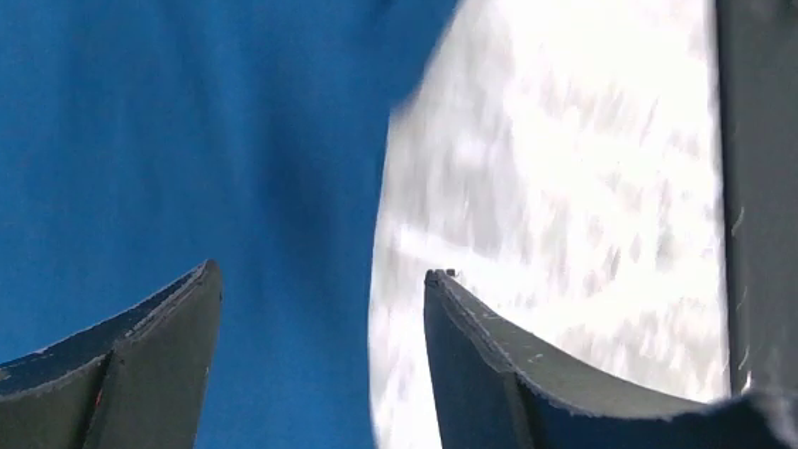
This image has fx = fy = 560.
left/right shift for the blue cloth @ x=104, y=85 = left: 11cm
TCP to the blue cloth @ x=104, y=85 along tool axis = 13cm
